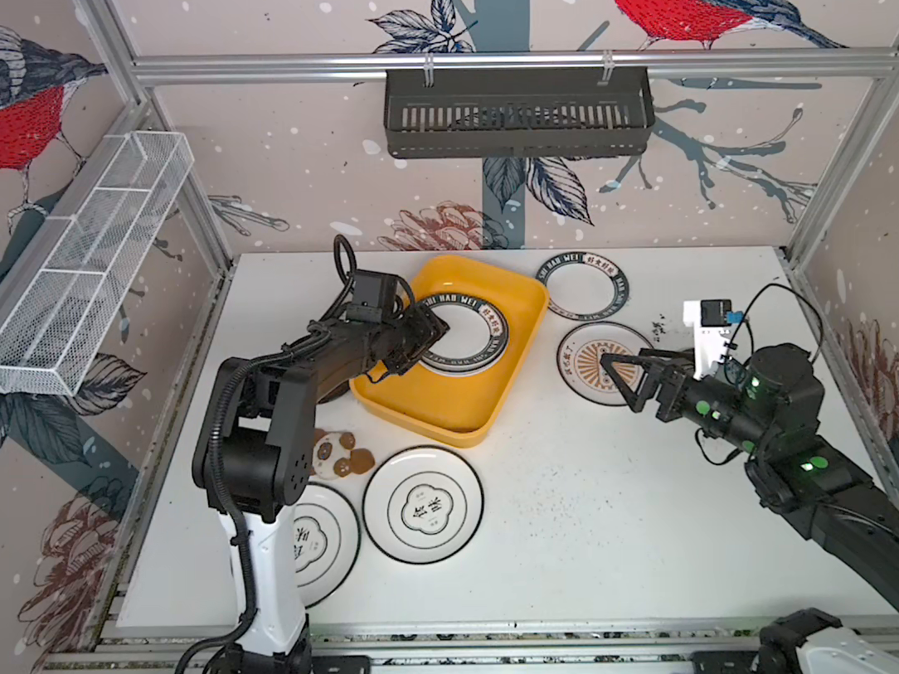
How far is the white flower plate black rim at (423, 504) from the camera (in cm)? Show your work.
Physical size ≈ 18.1 cm
Edges: (380, 461), (466, 547)
Size in pixels = √((466 - 380)² + (547 - 461)²) = 122 px
Focal length ≈ 600 px
Depth = focal length · physical size / size in pixels = 600 · 18.1 / 122 = 89.0 cm
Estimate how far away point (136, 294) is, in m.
0.997
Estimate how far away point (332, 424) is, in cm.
98.6
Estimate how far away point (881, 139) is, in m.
1.022
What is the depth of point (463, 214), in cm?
120.3
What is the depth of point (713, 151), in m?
1.095
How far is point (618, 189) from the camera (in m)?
1.161
